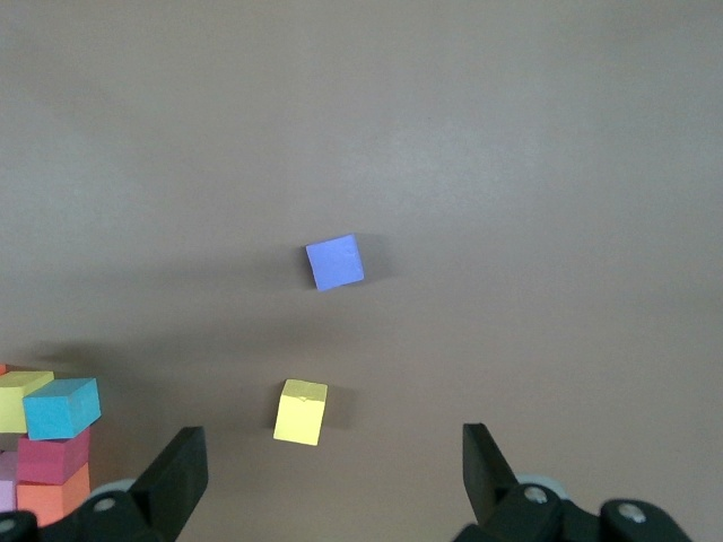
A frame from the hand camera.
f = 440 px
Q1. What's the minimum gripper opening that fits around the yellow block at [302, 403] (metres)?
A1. 0.056 m.

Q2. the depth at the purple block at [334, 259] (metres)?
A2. 0.542 m.

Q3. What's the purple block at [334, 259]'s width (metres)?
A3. 0.060 m.

